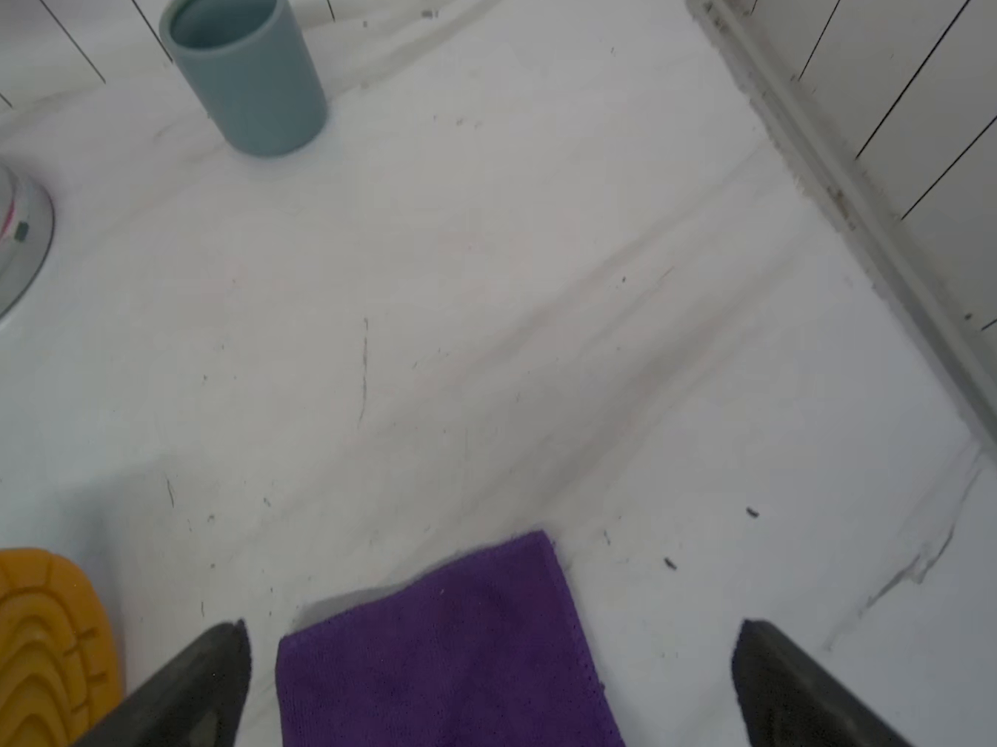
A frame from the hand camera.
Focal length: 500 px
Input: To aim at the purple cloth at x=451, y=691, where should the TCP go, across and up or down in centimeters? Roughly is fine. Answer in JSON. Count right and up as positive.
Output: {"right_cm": -2, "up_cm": -11}
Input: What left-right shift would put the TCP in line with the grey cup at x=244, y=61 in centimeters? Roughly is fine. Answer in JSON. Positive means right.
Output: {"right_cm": -14}
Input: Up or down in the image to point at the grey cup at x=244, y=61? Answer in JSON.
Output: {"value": "up"}
